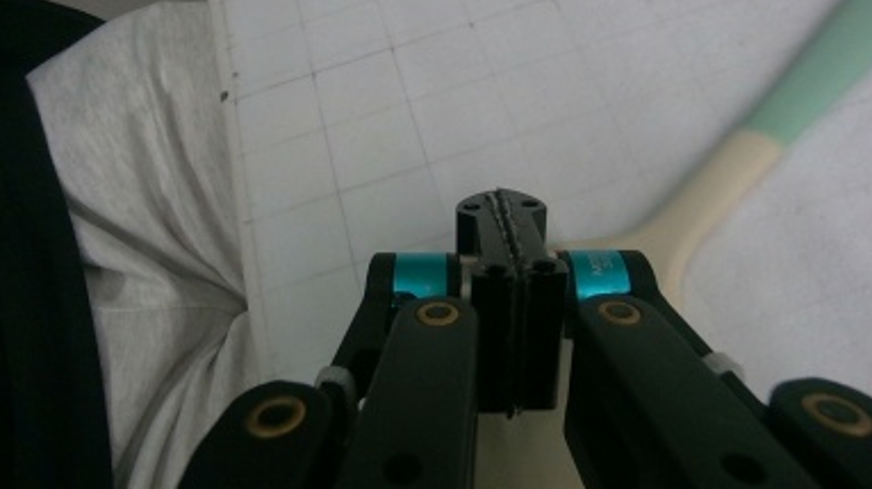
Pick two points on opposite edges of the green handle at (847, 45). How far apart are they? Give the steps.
Actual span ≈ 1.5 cm
Edge pixels: (825, 23), (868, 67)
Span in the image = √((868 - 825)² + (67 - 23)²) = 62 px
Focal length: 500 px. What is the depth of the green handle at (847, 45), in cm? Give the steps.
Depth = focal length × actual span / span in the image = 500 × 1.5 / 62 = 12.1 cm
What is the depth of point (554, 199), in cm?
11.8
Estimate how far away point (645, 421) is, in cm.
5.1
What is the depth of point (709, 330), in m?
0.103
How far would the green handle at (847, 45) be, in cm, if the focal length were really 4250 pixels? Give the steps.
Depth = focal length × actual span / span in the image = 4250 × 1.5 / 62 = 102.8 cm
